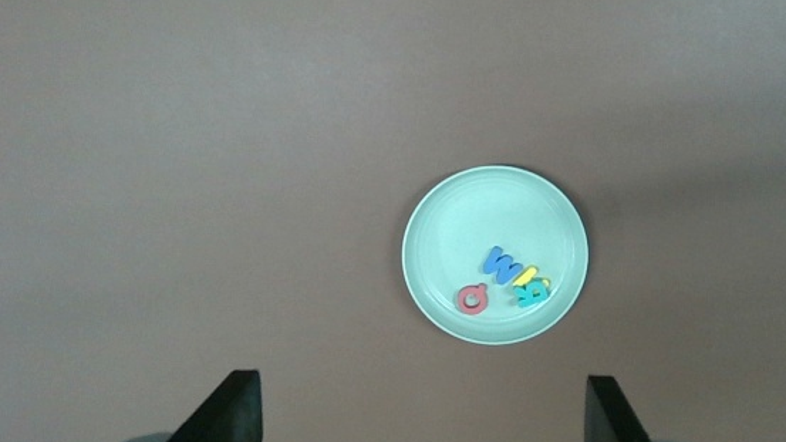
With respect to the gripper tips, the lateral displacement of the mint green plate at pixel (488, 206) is 41mm to the right.
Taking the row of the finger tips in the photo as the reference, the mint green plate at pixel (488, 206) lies above it.
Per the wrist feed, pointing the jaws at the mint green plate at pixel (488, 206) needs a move up.
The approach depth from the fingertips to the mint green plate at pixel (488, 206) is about 443mm.
